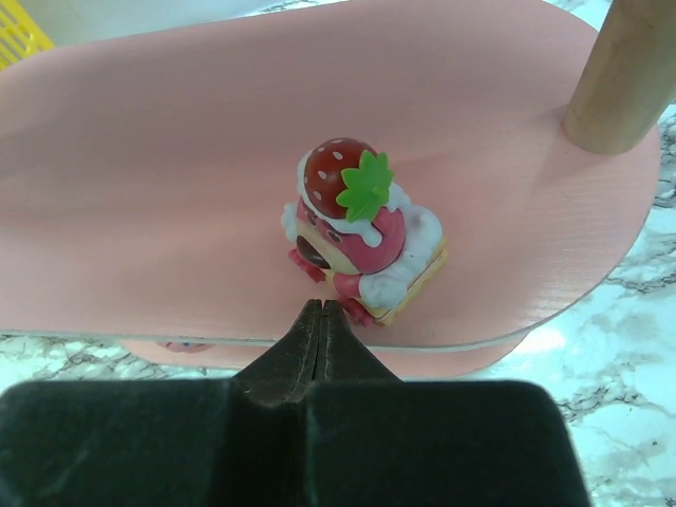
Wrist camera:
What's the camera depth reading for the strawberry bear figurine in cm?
11.7 cm or so.
